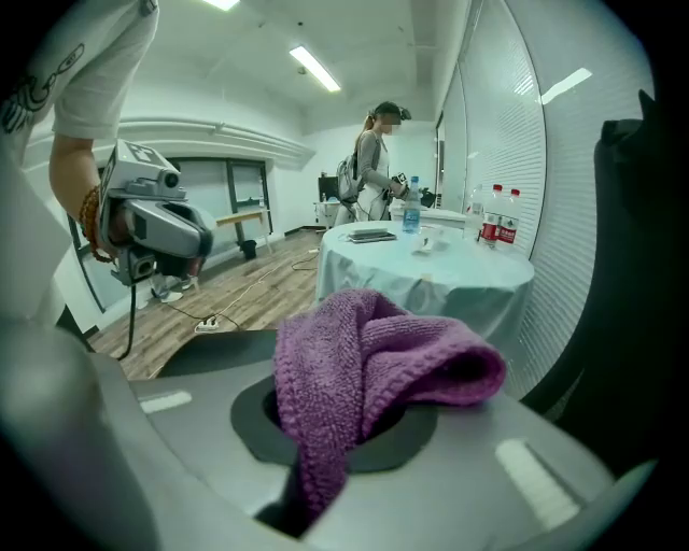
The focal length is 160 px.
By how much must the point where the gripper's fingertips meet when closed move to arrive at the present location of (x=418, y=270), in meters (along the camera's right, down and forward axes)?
(0.170, -0.051, 0.220)

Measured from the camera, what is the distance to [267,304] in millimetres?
1436

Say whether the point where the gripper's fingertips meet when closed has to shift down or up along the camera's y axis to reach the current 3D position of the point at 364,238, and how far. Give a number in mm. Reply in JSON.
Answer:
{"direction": "up", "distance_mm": 157}

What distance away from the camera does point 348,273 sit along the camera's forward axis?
1.379 feet

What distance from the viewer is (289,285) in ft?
5.788

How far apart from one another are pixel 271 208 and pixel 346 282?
3.889 meters

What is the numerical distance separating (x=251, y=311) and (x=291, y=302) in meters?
0.373

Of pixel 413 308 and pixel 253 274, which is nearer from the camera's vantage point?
pixel 413 308

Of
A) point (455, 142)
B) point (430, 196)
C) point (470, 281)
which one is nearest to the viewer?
point (470, 281)

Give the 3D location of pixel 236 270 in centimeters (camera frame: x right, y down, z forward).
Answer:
(-153.0, 1.4, 212.1)

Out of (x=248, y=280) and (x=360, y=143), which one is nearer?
(x=360, y=143)

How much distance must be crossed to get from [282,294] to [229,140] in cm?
277.8

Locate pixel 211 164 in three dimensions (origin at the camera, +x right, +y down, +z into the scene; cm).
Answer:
(-235.0, -191.2, 215.0)

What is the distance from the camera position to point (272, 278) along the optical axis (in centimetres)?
192.1

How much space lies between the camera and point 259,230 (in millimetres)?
3390

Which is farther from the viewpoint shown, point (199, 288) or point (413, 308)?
point (199, 288)

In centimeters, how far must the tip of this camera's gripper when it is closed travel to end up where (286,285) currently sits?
177.0

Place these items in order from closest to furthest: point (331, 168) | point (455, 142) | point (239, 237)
point (455, 142) < point (239, 237) < point (331, 168)

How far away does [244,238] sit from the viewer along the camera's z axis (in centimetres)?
304.7

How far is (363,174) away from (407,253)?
33.88 inches

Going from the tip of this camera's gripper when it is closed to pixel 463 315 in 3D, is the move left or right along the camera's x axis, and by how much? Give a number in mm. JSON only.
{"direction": "right", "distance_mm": 266}

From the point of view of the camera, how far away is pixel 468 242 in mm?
535

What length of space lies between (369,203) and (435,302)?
101.9 centimetres

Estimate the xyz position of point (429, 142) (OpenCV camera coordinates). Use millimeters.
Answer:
(1810, -2636, 2611)

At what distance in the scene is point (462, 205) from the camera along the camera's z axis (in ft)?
4.443

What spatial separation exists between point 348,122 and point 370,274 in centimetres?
433.1

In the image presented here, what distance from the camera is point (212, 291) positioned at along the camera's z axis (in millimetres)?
1615
